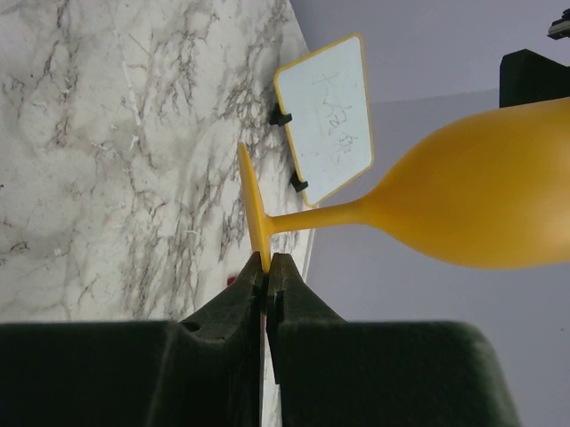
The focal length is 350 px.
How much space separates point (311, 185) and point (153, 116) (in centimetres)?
40.5

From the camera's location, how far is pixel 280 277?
110 millimetres

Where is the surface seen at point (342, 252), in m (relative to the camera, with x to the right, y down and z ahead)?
(0.132, 0.088, 0.831)

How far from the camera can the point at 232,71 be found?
51.5 cm

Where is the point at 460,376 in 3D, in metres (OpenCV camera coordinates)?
(0.016, 0.014, 0.031)

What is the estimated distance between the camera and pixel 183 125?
1.383 ft

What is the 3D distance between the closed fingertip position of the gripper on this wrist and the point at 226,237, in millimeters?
373

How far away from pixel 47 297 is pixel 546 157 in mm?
337

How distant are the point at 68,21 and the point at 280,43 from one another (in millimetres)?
441

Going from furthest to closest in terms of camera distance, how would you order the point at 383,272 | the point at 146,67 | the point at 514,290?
the point at 383,272 > the point at 514,290 > the point at 146,67

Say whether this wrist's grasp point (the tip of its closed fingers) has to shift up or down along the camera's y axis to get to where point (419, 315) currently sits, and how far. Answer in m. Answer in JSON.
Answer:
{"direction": "down", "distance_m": 0.185}

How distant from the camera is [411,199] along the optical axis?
14.8 cm

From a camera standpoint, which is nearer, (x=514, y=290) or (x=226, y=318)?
(x=226, y=318)

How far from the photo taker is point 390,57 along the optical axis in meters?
0.831

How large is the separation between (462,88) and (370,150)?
1.033ft

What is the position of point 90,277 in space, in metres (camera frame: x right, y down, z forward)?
(-0.176, 0.056, 0.312)

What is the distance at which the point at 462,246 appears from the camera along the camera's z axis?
0.147 m

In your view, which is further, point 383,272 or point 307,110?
point 383,272

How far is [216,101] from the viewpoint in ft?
1.580

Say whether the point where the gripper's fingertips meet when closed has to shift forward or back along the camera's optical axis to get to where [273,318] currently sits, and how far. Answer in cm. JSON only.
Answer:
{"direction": "back", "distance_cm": 6.4}

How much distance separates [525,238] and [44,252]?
12.55 inches

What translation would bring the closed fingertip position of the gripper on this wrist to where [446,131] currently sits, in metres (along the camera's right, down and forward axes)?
(0.077, -0.055, 0.003)

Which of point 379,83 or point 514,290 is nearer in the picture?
point 514,290

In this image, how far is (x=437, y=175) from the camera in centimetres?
14.3

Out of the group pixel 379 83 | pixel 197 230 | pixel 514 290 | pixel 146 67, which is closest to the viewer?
pixel 146 67

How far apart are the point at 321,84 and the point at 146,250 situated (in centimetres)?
44.0

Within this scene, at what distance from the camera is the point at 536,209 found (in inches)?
5.19
